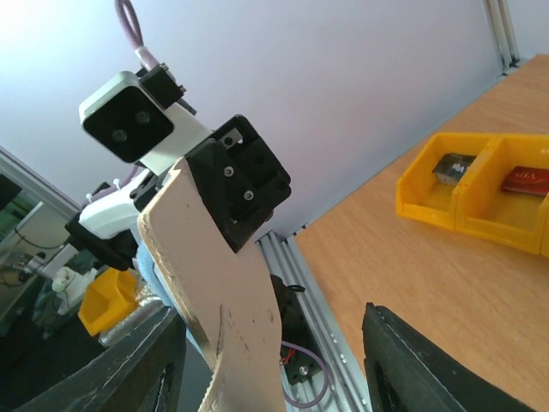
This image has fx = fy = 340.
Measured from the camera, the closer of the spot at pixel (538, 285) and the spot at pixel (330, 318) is the spot at pixel (538, 285).
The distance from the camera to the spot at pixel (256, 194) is 0.23m.
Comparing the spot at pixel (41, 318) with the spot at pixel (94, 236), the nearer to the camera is the spot at pixel (94, 236).
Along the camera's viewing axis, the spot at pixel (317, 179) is 0.86m out.
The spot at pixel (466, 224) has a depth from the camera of 0.54m.
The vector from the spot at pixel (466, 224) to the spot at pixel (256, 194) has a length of 0.44m.
